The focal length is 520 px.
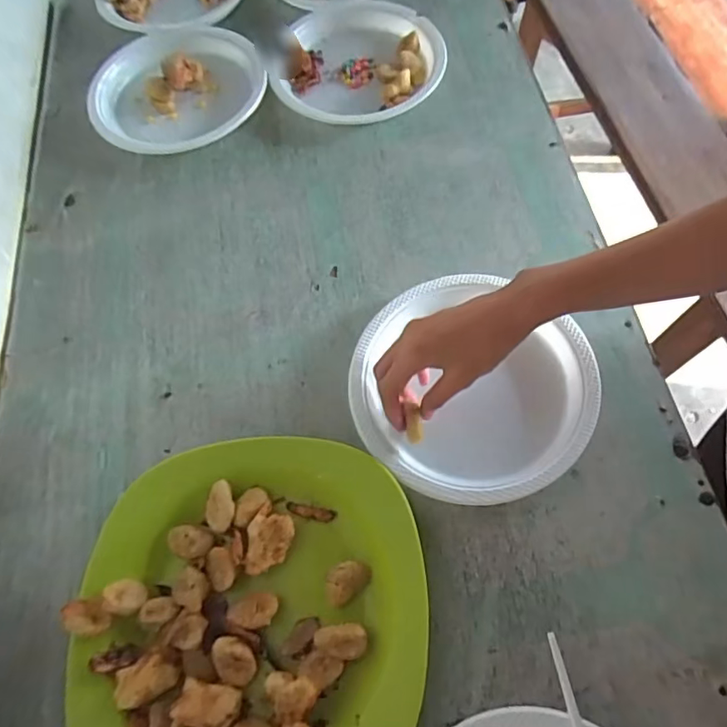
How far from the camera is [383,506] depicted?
414 millimetres

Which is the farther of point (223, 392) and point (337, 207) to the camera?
point (337, 207)

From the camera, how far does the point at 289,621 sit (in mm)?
393

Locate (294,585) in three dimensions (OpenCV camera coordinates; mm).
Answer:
(-52, 170, 406)

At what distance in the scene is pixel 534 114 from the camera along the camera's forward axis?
0.583 metres

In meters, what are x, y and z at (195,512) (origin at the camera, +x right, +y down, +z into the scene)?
(-0.133, 0.119, 0.429)

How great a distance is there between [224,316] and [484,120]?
37.1 cm

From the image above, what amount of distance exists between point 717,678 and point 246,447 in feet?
1.250

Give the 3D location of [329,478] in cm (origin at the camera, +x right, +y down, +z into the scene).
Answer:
(-2.6, 9.2, 42.1)

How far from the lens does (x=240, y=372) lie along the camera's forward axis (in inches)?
19.38

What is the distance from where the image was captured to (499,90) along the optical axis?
61.2 centimetres

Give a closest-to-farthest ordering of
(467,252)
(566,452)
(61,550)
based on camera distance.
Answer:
(566,452) < (61,550) < (467,252)

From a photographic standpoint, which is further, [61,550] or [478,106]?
[478,106]

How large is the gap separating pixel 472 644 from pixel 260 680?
15.4 cm

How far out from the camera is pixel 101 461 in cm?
47.2

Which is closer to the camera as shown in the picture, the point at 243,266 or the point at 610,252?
the point at 610,252

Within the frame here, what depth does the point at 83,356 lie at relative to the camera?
20.29 inches

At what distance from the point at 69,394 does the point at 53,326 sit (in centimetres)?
8.1

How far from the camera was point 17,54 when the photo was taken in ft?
2.098

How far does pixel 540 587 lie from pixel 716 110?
0.932 m

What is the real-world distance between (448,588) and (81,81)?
71.4cm

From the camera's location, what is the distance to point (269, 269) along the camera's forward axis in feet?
1.764

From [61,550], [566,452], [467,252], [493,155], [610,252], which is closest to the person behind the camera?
[610,252]
